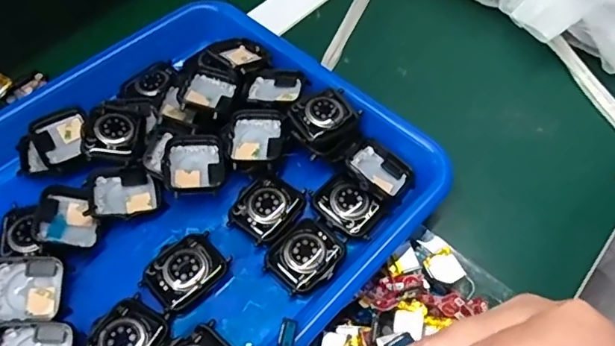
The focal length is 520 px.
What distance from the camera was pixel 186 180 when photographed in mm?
322

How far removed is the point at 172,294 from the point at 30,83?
224mm

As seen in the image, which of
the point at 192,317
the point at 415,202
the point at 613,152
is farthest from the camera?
the point at 613,152

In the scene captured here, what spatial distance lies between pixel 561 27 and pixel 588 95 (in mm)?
59

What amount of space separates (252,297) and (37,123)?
18.6 centimetres

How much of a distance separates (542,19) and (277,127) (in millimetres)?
248

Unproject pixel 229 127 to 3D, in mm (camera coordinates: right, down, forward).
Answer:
(-52, -30, 341)

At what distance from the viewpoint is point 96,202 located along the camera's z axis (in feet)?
1.035

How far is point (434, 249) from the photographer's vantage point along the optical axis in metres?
0.322

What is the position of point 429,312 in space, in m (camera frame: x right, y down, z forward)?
(0.068, 0.078, 0.286)

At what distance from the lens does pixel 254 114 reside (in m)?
0.350

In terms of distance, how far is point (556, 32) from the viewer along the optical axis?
0.420 metres

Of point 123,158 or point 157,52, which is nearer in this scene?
point 123,158

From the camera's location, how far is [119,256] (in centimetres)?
30.7

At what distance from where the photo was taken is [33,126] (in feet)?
1.117

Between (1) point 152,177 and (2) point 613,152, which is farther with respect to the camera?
(2) point 613,152

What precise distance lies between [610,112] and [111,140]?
14.28 inches

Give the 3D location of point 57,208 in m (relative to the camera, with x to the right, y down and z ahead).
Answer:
(-0.151, 0.021, 0.312)

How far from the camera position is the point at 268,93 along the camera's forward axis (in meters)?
0.369

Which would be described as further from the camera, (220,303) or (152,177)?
(152,177)

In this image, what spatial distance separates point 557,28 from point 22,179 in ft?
1.358

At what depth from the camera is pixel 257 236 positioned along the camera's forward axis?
0.313 metres

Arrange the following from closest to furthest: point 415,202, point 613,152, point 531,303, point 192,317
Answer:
point 531,303 < point 192,317 < point 415,202 < point 613,152
